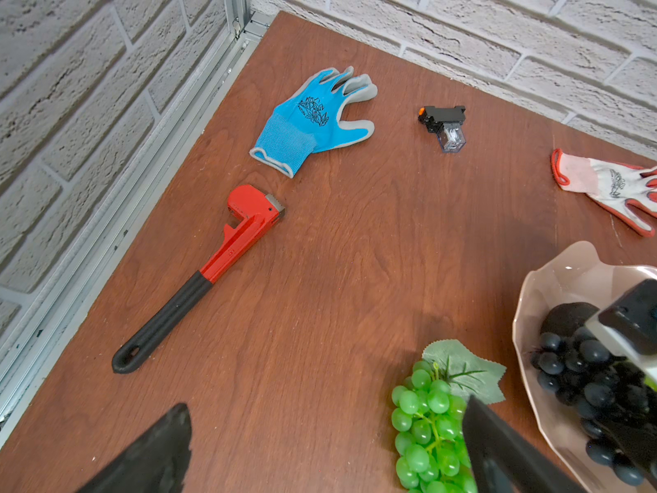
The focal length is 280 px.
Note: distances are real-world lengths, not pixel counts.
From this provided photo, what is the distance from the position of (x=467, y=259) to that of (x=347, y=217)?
6.65 inches

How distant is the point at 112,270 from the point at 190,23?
35.6 centimetres

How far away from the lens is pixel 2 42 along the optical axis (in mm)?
217

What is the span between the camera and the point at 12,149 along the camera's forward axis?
0.24m

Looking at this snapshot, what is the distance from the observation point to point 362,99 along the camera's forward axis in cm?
43.5

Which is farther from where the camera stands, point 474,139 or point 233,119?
point 474,139

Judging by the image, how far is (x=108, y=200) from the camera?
14.08 inches

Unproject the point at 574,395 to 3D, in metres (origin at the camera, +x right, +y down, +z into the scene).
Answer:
(0.253, 0.143, 0.278)

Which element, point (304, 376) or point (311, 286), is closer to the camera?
point (304, 376)

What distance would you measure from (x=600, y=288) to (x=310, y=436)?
0.38 m

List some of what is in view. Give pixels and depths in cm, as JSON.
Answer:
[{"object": "red pipe wrench", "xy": [235, 243], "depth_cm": 31.0}]

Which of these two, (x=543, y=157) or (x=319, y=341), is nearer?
(x=319, y=341)

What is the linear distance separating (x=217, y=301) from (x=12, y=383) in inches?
8.06

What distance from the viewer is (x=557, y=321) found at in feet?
1.01

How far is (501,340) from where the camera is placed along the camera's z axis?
12.98 inches

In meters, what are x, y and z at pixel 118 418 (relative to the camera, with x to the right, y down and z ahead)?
(-0.190, 0.146, 0.248)

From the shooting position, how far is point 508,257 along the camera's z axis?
378 mm

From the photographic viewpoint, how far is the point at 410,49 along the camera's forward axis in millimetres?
503
